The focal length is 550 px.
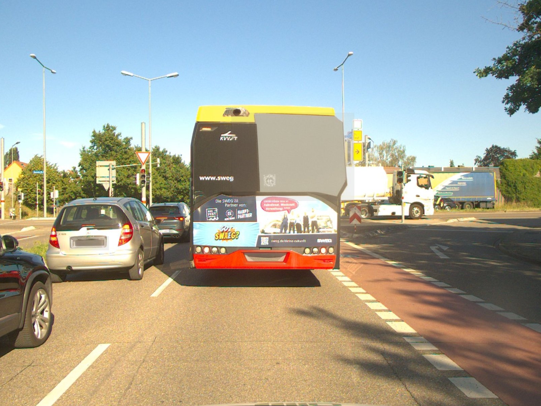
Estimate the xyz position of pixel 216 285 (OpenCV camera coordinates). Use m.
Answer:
(-0.98, 1.42, 9.93)

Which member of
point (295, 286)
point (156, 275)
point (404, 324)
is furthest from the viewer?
point (156, 275)

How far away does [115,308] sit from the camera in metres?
7.92

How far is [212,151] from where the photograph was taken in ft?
29.4

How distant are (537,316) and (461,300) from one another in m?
1.30

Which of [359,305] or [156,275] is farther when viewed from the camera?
[156,275]

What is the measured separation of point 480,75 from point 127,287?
1055cm

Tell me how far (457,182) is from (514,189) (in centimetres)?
1511

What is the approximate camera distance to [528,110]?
15.0 m

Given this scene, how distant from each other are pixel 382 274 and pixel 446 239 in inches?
436

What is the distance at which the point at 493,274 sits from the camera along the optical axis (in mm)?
11771

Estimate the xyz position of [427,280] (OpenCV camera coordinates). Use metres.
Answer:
(3.04, 1.44, 10.57)

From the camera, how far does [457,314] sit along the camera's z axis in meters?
7.52

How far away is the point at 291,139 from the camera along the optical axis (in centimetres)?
901

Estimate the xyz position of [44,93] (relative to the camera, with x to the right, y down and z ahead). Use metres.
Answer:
(-18.40, -8.46, 44.29)

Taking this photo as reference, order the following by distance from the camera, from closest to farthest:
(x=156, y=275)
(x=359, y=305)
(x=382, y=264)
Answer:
(x=359, y=305) < (x=156, y=275) < (x=382, y=264)

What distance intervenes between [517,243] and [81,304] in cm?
1459

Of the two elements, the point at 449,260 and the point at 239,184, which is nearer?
the point at 239,184

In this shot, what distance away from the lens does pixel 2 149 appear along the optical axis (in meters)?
43.8

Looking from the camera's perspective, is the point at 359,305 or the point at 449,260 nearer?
the point at 359,305

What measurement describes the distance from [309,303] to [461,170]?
50053mm

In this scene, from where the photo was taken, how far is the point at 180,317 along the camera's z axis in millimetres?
7192

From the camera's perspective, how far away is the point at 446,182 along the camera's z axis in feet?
179
